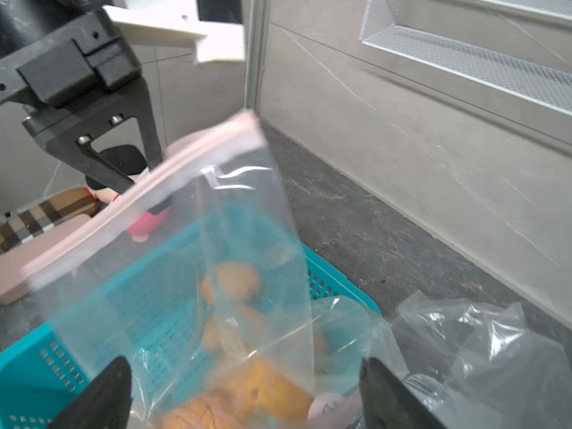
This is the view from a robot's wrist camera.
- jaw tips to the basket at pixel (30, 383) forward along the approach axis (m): 0.128
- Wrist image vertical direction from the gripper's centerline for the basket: down
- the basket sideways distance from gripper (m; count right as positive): -0.226
